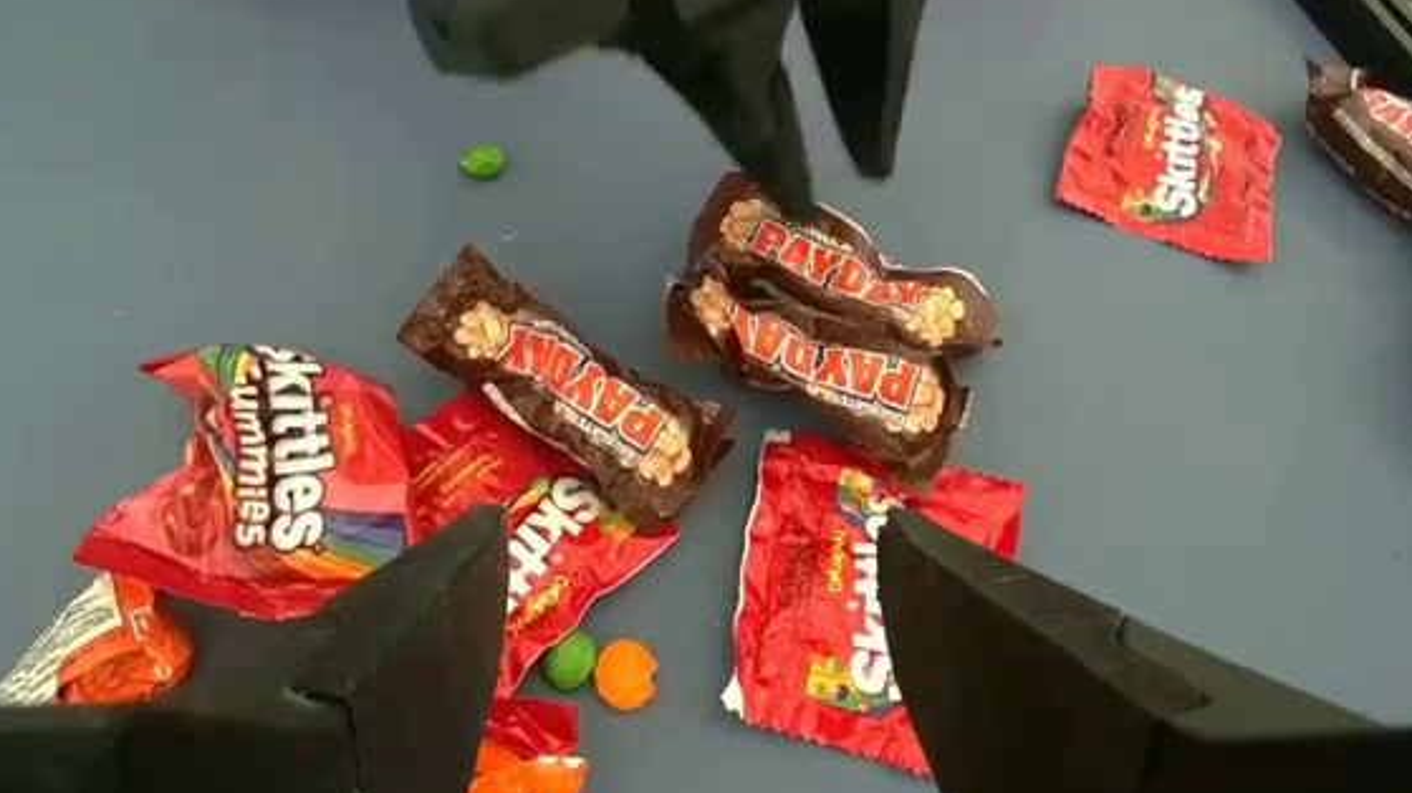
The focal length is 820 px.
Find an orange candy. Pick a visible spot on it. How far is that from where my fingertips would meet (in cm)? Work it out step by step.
Where the fingertips would meet: pixel (703, 537), depth ~ 10.9 cm
Orange candy: pixel (627, 662), depth ~ 20.0 cm
Forward = object depth - fingertip depth = 20.0 - 10.9 = 9.1 cm
Right of the fingertips ~ -1.0 cm
Down from the fingertips ~ 4.6 cm
Straight-line distance = sqrt(forward**2 + right**2 + down**2) = sqrt(9.1**2 + (-1.0)**2 + 4.6**2) = 10.2 cm
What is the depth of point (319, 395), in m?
0.21
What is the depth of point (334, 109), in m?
0.30
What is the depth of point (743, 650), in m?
0.20
